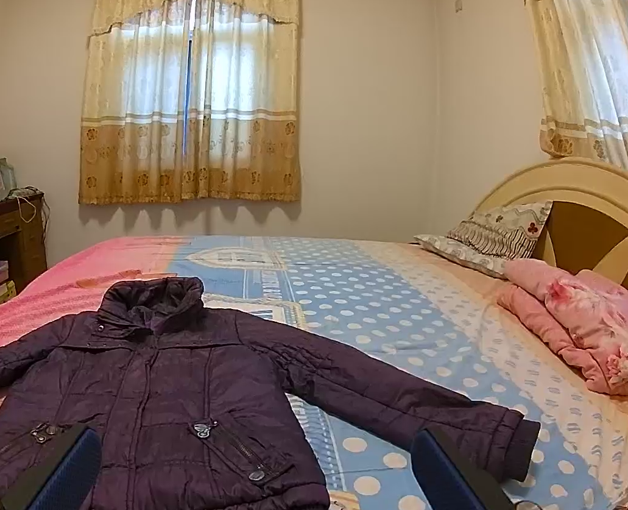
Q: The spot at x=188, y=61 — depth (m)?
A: 2.04 m.
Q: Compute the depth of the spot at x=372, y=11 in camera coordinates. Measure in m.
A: 2.19 m.
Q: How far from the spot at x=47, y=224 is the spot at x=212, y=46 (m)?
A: 1.63 m.
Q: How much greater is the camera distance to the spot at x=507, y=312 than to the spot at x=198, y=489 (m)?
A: 0.66 m.
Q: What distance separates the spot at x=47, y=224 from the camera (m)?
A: 2.10 m.
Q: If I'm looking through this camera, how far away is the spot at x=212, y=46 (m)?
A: 2.05 m.
